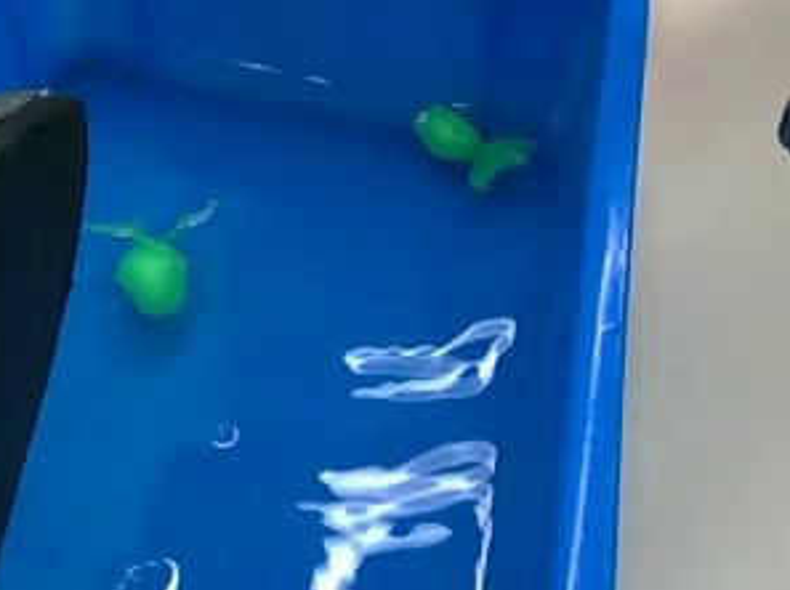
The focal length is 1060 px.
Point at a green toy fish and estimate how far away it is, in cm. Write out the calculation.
Location: (453, 139)
Edges: (416, 131), (508, 167)
Apparent size = √((508 − 416)² + (167 − 131)²) = 99 px
Actual size ≈ 3.1 cm
Depth = focal length × actual size / apparent size = 1060 × 3.1 / 99 = 33.2 cm
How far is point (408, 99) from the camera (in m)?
0.339
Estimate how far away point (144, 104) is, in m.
0.344
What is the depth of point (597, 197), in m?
0.231
